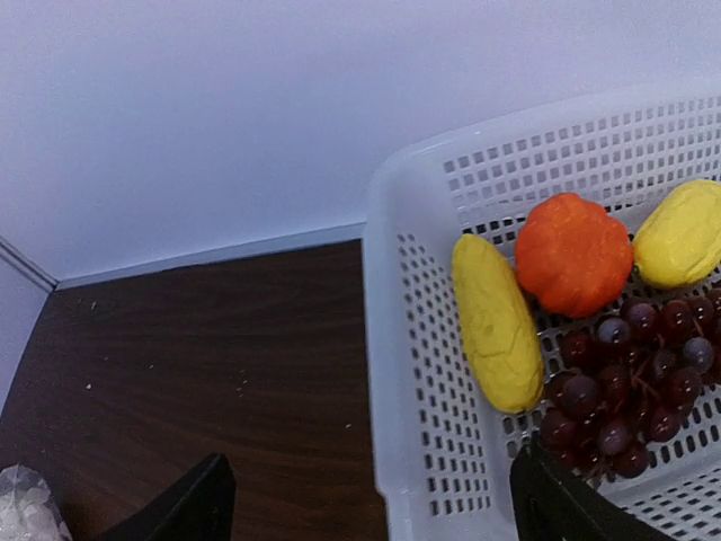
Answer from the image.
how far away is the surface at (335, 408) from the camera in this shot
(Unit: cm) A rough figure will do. 27 centimeters
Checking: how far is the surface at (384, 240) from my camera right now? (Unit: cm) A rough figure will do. 21 centimeters
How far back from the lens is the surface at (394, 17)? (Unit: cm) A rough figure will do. 22 centimeters
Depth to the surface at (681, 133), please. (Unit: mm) 207 millimeters
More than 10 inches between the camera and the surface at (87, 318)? yes
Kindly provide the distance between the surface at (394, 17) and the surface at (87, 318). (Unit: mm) 594 millimeters
